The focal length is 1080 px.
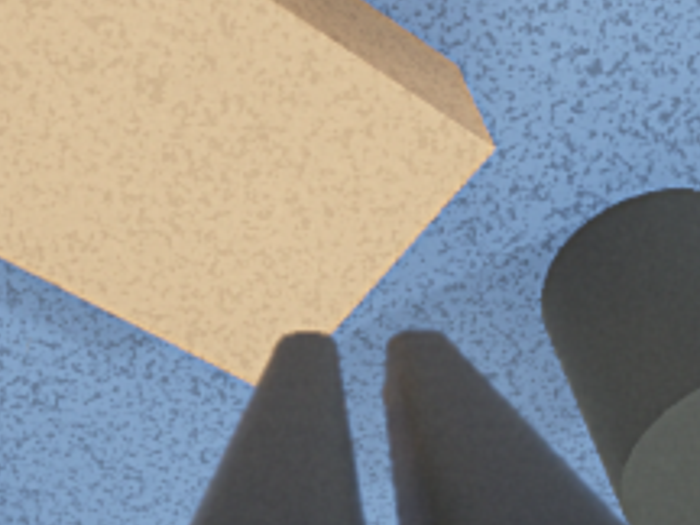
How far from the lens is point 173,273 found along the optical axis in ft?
0.763

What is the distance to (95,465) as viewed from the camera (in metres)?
0.320

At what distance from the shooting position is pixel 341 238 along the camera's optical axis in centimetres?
23.2

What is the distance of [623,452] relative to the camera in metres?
0.241

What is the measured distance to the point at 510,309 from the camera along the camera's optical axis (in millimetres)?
304

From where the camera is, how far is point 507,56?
0.262 metres

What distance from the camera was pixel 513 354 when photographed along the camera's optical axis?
313 millimetres

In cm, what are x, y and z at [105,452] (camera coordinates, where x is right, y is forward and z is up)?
(-7.3, 31.8, -5.7)

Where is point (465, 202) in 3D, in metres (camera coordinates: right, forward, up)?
(0.029, 0.283, 0.015)

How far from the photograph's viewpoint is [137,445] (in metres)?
0.318

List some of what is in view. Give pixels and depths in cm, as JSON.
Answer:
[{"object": "box", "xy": [183, 115], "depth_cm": 21.2}]
